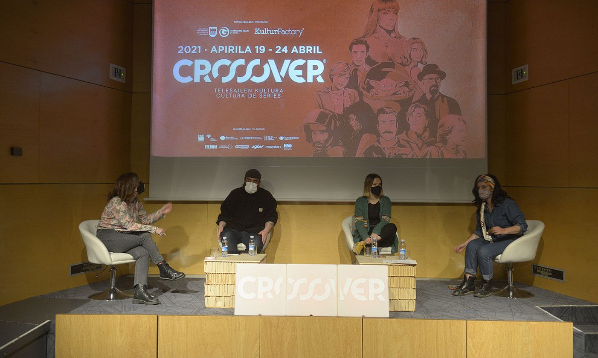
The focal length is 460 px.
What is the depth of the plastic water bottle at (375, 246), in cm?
410.2
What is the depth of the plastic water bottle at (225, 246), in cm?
403.9
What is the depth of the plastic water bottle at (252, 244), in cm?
420.7
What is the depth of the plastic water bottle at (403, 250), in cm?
393.0
